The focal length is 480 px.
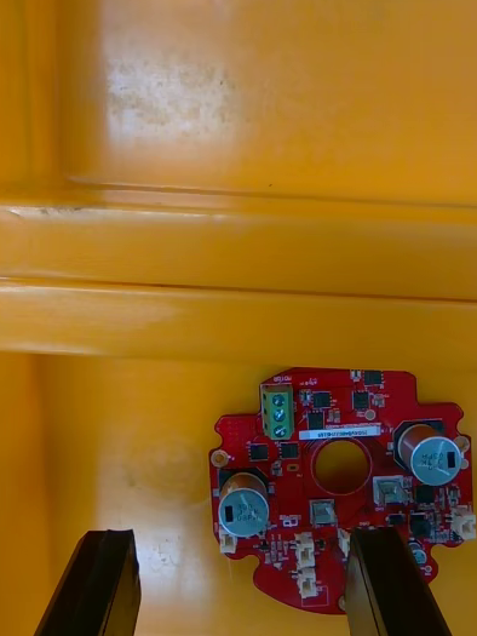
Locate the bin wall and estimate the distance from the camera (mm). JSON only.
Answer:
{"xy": [259, 271], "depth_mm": 95}

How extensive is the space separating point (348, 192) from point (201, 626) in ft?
0.578

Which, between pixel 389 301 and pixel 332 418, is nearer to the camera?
pixel 389 301

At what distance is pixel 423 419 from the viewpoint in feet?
0.537

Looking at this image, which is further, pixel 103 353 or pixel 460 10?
pixel 460 10

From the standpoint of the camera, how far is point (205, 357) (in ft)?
0.323

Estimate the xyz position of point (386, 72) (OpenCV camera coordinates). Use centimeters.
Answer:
(4.6, -7.5, 14.4)

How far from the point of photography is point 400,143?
149 mm

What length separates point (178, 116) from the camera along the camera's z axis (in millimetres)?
148

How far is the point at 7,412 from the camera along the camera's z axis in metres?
0.153

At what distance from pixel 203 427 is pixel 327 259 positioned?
0.317 feet

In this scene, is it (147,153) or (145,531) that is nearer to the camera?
(147,153)

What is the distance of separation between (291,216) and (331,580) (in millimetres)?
137

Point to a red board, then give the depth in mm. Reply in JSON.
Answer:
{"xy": [285, 482], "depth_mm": 166}

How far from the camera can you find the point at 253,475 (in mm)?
164

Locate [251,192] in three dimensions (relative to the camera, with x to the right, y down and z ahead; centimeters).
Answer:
(0.4, -4.0, 15.3)

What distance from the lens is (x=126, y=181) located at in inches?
6.01

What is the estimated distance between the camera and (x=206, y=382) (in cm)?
16.7

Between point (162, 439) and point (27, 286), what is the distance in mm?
93
